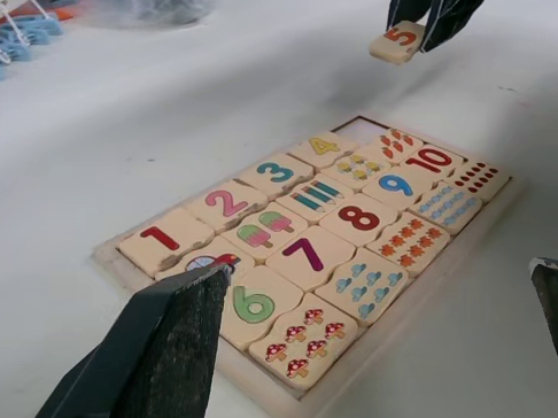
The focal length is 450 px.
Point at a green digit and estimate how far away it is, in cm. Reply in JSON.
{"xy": [242, 302], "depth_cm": 18.4}
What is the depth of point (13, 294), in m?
0.18
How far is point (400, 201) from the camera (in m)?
0.24
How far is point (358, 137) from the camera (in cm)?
29.9
